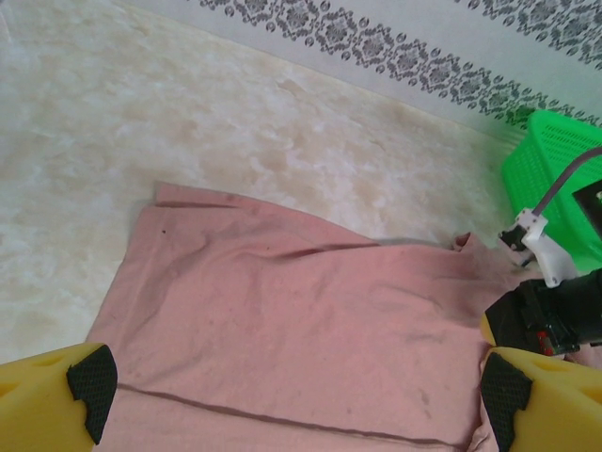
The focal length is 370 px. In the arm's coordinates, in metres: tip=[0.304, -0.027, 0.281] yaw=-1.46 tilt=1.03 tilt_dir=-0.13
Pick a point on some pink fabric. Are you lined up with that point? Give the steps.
Pink fabric: at (264, 329)
Where the gripper would land if lowered straight down: (178, 420)
Offset right in the picture ≈ 0.071 m
Offset up in the picture ≈ 0.083 m
Picture right, in the arm's axes = (cos(yaw), sin(yaw)) = (cos(-1.46), sin(-1.46)) = (0.111, -0.994)
Picture up, in the arm's axes = (-sin(yaw), cos(yaw)) = (0.994, 0.111)
Move = offset right · picture right + offset up · picture up = 0.071 · (0.111, -0.994) + 0.083 · (0.994, 0.111) = (0.090, -0.061) m
Goal = tip + move = (0.304, -0.027) + (0.090, -0.061) = (0.394, -0.088) m
Length of the move = √(0.090² + (-0.061)²) = 0.109 m
Lined up (within 0.02 m)? 0.109 ≥ 0.02, so no
